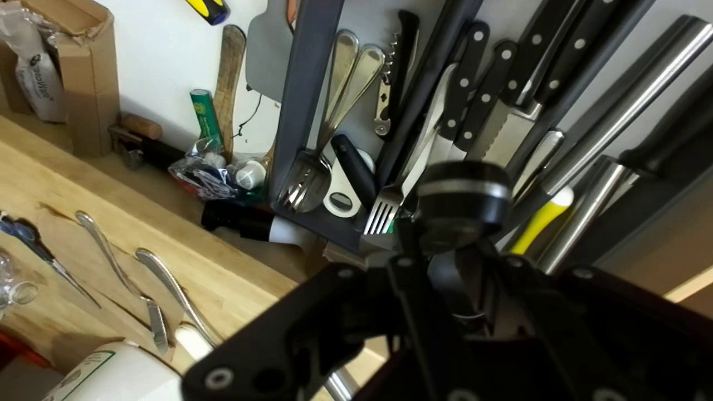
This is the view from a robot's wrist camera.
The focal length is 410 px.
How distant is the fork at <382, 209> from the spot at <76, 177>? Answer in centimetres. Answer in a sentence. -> A straight line from the spot at <76, 177> to the fork at <382, 209> would be 28.8 cm long.
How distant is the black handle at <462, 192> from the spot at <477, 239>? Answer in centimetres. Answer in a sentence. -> A straight line from the spot at <477, 239> to the black handle at <462, 192> would be 2.1 cm long.
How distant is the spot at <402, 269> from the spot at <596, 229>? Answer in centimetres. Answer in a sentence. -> A straight line from the spot at <596, 229> to the spot at <402, 269> would be 33.4 cm long.
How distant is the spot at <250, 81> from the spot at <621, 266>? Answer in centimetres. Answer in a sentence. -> A straight line from the spot at <621, 266> to the spot at <250, 81> would be 41.0 cm long.
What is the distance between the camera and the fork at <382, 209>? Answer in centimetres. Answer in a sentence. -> From where the picture was taken, the fork at <382, 209> is about 44.4 cm away.
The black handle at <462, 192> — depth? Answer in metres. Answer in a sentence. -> The black handle at <462, 192> sits 0.134 m from the camera.
